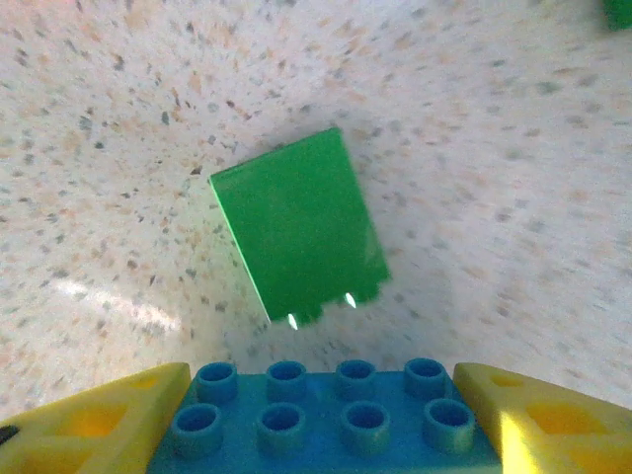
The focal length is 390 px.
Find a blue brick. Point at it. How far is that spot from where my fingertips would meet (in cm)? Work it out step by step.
Where the fingertips would meet: pixel (323, 384), depth: about 9.3 cm
Blue brick: pixel (356, 420), depth: about 7.6 cm
Ahead = object depth - fingertip depth = 7.6 - 9.3 = -1.7 cm
Right of the fingertips: about 0.6 cm
Down from the fingertips: about 0.1 cm
Total distance = sqrt(ahead^2 + right^2 + down^2) = sqrt((-1.7)^2 + 0.6^2 + 0.1^2) = 1.8 cm
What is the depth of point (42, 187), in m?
0.102
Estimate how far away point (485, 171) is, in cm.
10.3
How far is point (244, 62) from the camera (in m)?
0.097
